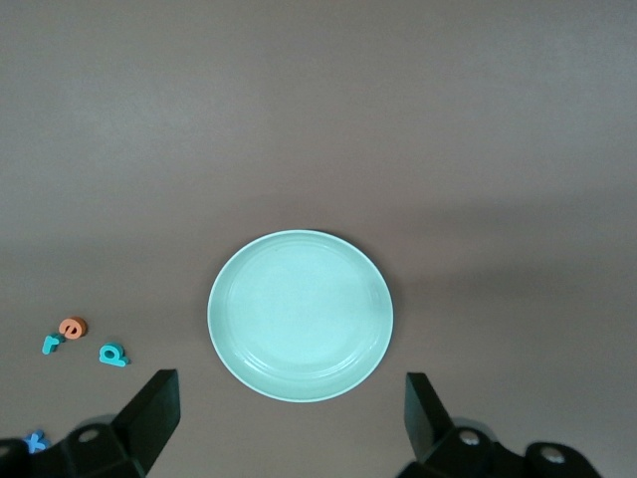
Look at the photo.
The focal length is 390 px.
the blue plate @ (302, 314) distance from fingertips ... 0.270 metres
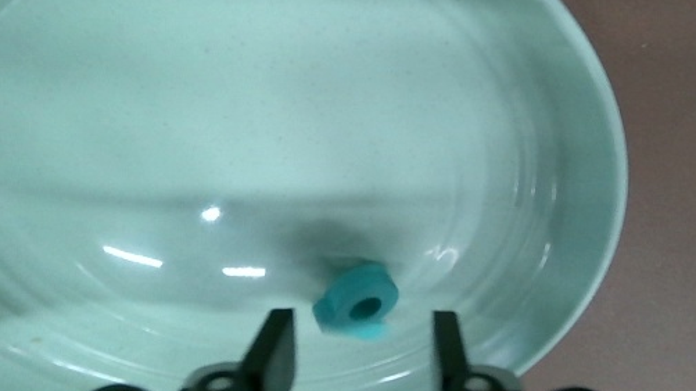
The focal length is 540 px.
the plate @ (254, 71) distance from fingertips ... 0.088 metres
